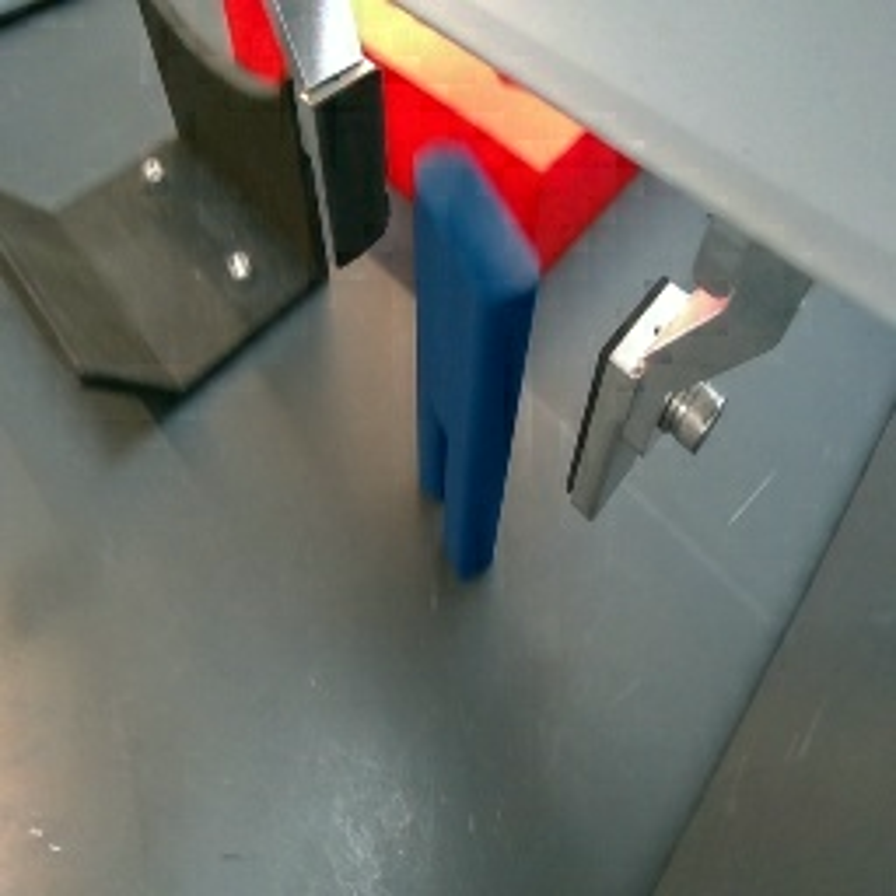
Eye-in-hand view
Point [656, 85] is 140 millimeters above the tabletop.
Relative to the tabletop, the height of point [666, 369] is 99 millimeters.
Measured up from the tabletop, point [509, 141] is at 50 millimeters.
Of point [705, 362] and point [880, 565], point [705, 362] is higher.
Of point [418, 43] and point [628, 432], point [628, 432] is higher.
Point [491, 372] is 83 millimeters above the tabletop.
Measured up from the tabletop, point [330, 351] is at 0 millimeters.
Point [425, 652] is 0 millimeters above the tabletop.
